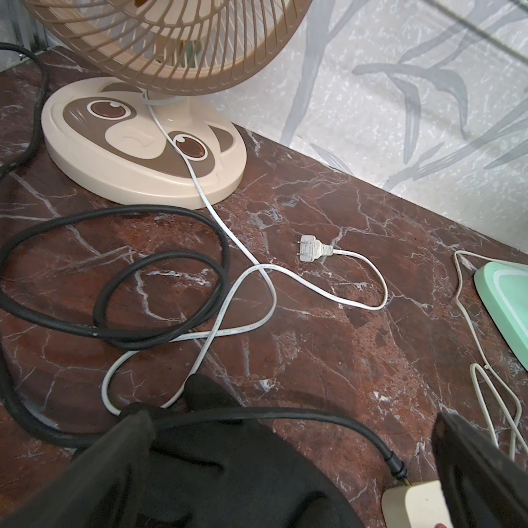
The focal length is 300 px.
### Suppose the image were accidentally flipped horizontally. Would the white plug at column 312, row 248 then show up to the left or right of the tan fan?
A. left
B. right
A

### With only the camera's flash as light, would the white plug receive less flash light than the black glove?
A. no
B. yes
B

### If the wrist rolled 180 degrees so the camera is upside down, would the white plug show up to the left or right of the black glove?
A. left
B. right
A

### If a depth cutoff kept only the closer of the white plug and the black glove, would the white plug be kept?
A. no
B. yes
A

